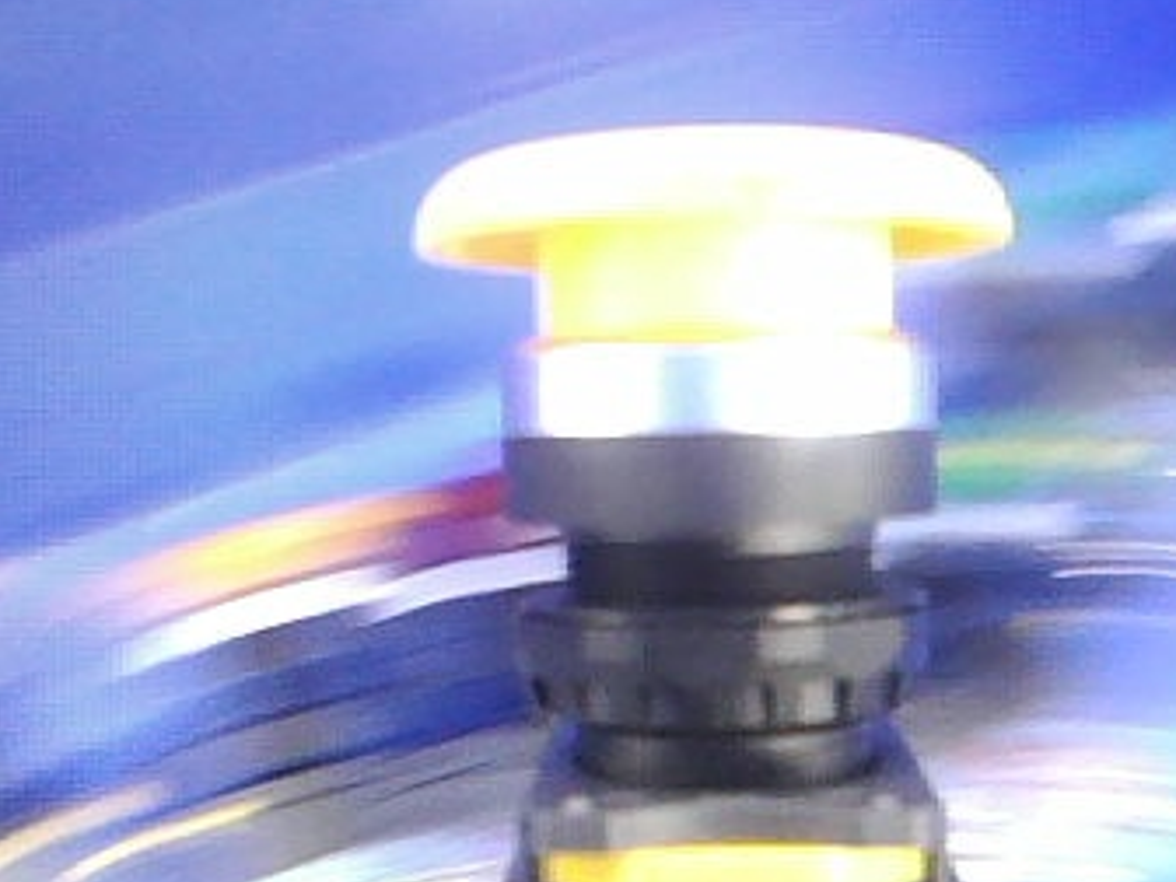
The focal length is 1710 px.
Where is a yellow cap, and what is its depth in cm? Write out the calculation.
Location: (663, 236)
Edge pixels: (418, 234), (1009, 234)
Size in the image = 1009 - 418 = 591 px
Actual size ≈ 3.9 cm
Distance = focal length * actual size / size in the image = 1710 * 3.9 / 591 = 11.3 cm
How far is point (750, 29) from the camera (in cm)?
29.8
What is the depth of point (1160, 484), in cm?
29.1
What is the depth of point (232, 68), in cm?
27.8
